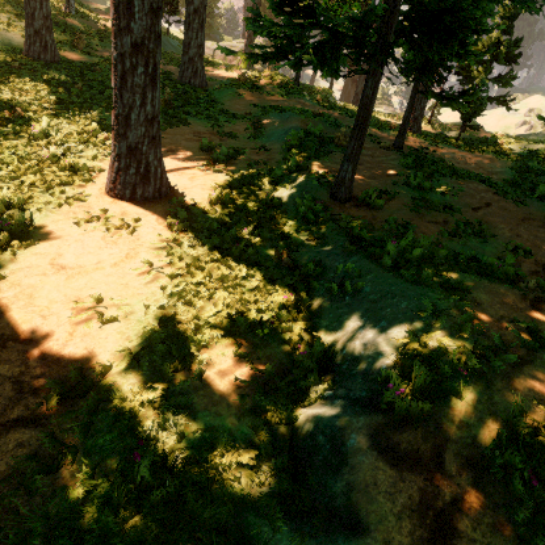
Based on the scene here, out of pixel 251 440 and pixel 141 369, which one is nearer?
pixel 251 440

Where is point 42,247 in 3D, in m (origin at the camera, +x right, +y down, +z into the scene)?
(-4.13, -0.51, 8.26)

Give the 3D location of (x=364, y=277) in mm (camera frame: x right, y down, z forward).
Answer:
(1650, 76, 7338)

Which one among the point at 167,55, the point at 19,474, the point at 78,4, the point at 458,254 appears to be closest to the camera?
the point at 19,474

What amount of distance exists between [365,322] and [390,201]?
530 cm

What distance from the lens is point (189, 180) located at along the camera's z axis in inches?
442

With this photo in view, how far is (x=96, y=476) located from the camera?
16.1ft

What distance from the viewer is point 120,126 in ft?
29.9

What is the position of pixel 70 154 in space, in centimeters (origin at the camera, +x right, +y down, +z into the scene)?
(-535, -323, 1174)

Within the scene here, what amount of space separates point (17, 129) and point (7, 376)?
30.4 feet

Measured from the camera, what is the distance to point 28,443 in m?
5.14

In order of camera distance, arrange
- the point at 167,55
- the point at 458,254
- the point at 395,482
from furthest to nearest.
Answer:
the point at 167,55, the point at 458,254, the point at 395,482

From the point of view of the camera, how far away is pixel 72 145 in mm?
12120

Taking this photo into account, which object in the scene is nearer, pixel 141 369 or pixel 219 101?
pixel 141 369

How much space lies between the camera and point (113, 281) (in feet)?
24.5

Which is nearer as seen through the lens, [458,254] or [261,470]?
[261,470]

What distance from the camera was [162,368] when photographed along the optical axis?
6.02 meters

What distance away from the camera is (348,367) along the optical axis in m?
6.08

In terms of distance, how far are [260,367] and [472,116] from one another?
20.7 metres

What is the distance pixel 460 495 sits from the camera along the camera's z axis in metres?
4.36

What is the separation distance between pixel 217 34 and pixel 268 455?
55803mm

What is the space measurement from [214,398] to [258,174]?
300 inches

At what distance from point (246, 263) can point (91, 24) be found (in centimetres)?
2629
